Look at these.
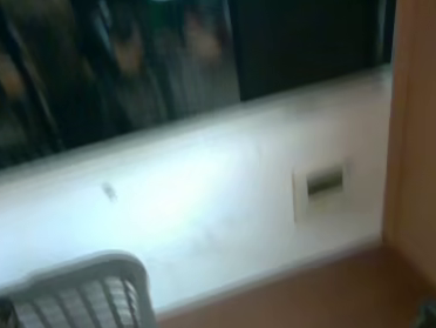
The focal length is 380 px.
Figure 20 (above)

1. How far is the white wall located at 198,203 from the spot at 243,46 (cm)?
29.6 cm
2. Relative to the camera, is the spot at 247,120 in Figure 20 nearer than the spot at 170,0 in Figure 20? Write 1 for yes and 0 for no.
0
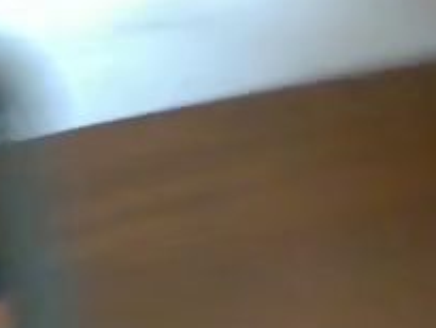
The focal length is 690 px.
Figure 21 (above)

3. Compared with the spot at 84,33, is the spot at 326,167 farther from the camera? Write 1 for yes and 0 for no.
1
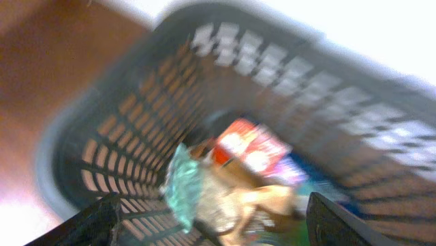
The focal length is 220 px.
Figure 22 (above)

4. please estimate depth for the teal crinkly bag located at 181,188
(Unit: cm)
Roughly 40.3 cm.
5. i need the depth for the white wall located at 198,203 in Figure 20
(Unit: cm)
It's roughly 72.6 cm from the lens.
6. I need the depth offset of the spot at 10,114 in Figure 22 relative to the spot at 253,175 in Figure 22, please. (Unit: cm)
Depth difference is 15.1 cm.
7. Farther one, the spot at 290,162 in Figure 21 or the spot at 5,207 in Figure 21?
Looks like the spot at 290,162 in Figure 21.
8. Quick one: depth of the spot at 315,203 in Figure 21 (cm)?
About 66.6 cm from the camera.
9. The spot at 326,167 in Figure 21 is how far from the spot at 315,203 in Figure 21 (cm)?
That's roughly 4.1 cm.
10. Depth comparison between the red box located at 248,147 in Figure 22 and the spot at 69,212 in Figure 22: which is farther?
It would be the red box located at 248,147 in Figure 22.
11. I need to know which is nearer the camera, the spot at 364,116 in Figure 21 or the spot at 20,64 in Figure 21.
The spot at 20,64 in Figure 21 is closer to the camera.
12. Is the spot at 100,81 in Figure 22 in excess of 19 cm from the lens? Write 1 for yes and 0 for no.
1
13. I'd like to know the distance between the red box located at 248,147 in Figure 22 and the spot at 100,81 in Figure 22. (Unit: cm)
About 26.1 cm apart.
